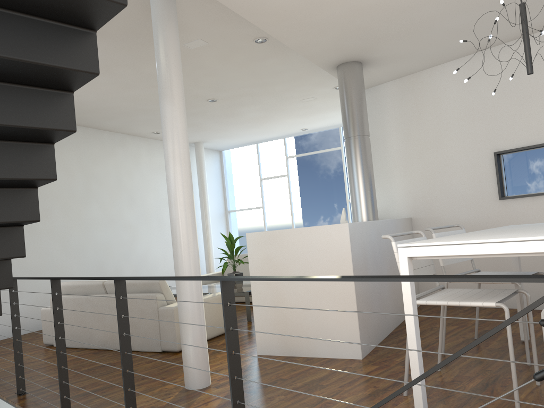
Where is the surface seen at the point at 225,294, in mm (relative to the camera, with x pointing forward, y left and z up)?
(1442, 142, -238)

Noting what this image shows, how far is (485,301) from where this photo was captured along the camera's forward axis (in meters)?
2.02

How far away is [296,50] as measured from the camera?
3613 mm

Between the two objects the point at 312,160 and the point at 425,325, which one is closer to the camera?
the point at 425,325

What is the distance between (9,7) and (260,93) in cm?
391

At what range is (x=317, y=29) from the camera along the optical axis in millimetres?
3262

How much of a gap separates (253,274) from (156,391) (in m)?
0.98

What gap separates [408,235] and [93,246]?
388 centimetres

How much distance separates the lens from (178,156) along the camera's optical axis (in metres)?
2.67

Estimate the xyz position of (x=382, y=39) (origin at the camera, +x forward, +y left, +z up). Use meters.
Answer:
(3.55, -0.83, 1.34)

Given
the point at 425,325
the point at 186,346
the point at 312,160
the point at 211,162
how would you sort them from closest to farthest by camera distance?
the point at 186,346, the point at 425,325, the point at 312,160, the point at 211,162

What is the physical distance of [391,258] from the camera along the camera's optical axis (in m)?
3.75

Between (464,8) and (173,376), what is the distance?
3057mm

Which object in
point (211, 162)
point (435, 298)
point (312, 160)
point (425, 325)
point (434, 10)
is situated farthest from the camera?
point (211, 162)

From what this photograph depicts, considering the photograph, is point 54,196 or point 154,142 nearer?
point 54,196

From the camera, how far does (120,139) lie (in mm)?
6553

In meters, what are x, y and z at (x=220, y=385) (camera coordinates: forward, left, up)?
(2.65, 0.29, -0.95)

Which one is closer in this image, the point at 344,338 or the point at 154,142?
the point at 344,338

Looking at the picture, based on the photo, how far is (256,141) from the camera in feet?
26.4

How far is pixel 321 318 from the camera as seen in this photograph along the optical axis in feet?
9.90

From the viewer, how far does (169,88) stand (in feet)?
8.80

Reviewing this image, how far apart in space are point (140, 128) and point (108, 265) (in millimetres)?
1888

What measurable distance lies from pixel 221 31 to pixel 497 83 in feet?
7.61
